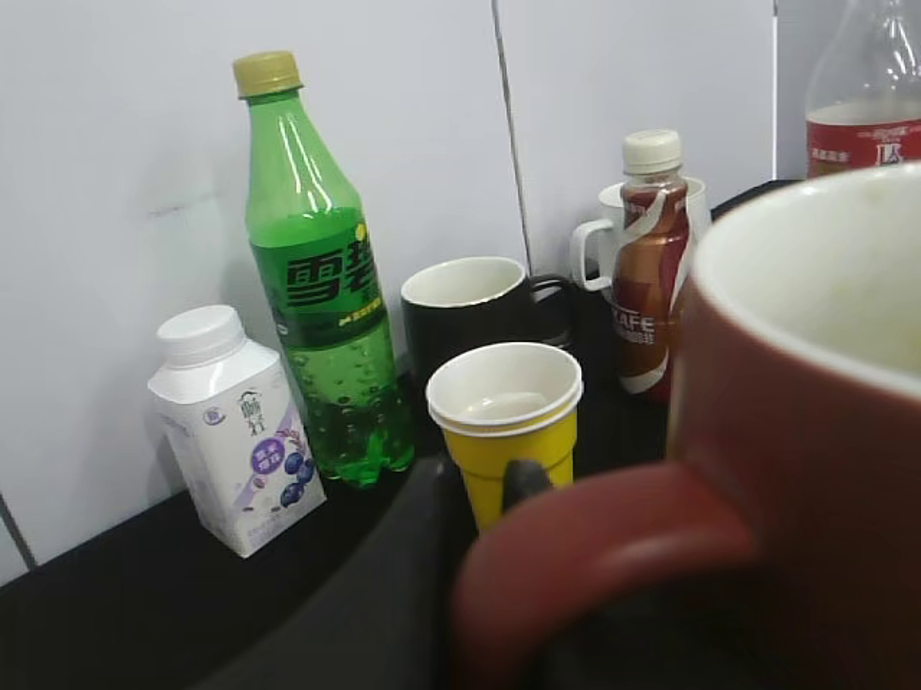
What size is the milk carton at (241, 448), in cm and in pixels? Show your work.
Physical size ≈ 12.6 cm
Opposite edges: (190, 311), (275, 536)
Size in pixels = √((275 - 190)² + (536 - 311)²) = 241 px
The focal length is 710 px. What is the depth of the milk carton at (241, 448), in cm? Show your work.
Depth = focal length × physical size / size in pixels = 710 × 12.6 / 241 = 37.1 cm
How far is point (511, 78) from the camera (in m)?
0.55
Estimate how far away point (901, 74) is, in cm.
38.5
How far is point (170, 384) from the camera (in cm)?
35.1
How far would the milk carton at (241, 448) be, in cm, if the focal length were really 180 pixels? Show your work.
Depth = focal length × physical size / size in pixels = 180 × 12.6 / 241 = 9.4 cm
